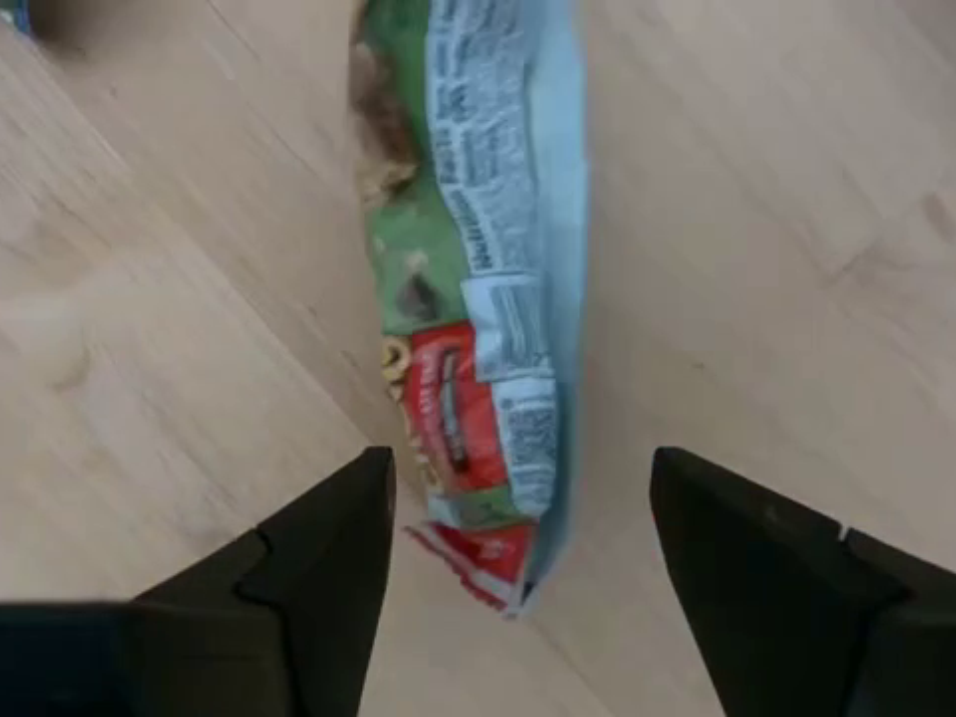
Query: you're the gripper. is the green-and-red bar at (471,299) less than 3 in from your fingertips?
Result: Yep.
